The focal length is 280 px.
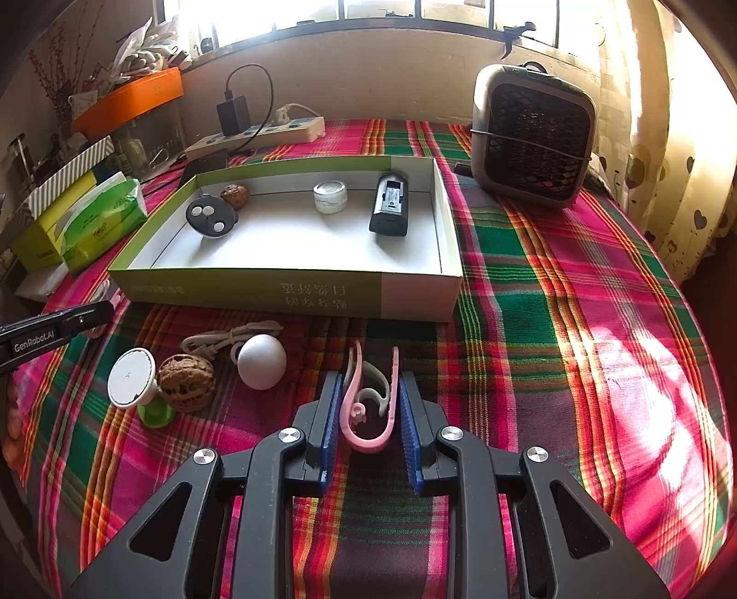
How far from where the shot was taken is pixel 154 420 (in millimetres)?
112

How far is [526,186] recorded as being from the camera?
0.215 metres

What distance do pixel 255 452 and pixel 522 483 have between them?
7.4 centimetres

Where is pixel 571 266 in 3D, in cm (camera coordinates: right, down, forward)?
(16.1, -3.4, 17.8)

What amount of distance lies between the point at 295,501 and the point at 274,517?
6.2cm

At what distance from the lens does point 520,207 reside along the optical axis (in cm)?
22.9

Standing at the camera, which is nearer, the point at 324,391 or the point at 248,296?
the point at 324,391

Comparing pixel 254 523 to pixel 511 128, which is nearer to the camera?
pixel 254 523

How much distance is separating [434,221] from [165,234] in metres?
0.236

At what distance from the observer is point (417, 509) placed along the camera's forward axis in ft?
0.303

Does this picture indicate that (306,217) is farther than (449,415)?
Yes

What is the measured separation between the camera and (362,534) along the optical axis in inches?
3.40

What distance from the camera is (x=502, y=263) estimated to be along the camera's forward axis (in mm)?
180

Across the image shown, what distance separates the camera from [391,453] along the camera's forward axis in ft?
0.358

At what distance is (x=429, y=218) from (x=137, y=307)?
0.791ft

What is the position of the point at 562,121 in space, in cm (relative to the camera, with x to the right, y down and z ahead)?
(16.6, -15.9, 15.7)

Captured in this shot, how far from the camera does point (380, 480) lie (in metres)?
0.102
